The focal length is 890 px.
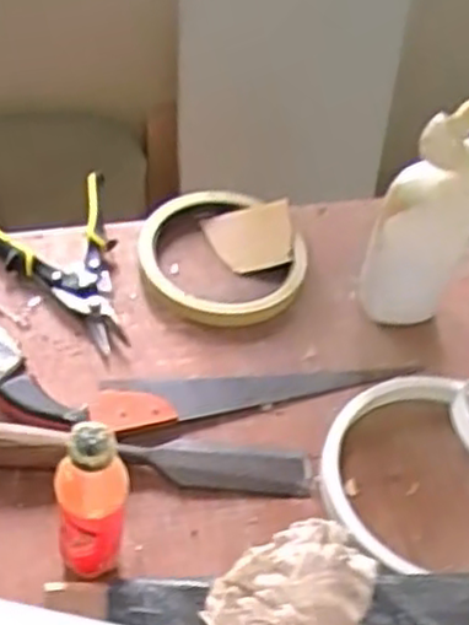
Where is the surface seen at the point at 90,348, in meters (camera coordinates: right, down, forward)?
(-0.146, 0.037, 0.890)

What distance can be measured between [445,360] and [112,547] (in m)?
0.425

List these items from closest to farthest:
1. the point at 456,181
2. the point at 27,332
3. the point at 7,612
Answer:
the point at 7,612, the point at 456,181, the point at 27,332

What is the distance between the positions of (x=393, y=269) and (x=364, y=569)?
333 millimetres

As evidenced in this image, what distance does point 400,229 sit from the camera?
864mm

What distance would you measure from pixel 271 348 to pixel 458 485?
0.759 feet

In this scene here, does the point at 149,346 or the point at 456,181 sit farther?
the point at 149,346

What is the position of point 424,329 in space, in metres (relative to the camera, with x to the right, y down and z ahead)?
(0.202, 0.020, 0.964)

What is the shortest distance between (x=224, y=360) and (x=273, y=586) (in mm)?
290

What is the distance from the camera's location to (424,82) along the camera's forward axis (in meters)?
1.545

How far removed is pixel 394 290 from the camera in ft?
3.076

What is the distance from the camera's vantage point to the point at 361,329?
3.188 ft

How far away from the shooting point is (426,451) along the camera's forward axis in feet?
2.809

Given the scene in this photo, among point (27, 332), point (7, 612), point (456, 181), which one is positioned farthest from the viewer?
point (27, 332)

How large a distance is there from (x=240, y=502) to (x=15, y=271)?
13.63 inches

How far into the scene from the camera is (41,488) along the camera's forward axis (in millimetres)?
797

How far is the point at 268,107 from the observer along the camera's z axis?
4.173ft

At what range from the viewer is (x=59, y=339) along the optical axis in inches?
35.15

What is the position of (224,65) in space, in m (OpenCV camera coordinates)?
(-0.015, -0.323, 1.213)

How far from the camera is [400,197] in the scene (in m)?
0.834

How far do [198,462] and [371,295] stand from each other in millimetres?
271

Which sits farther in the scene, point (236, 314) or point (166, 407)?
point (236, 314)

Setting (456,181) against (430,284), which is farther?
(430,284)
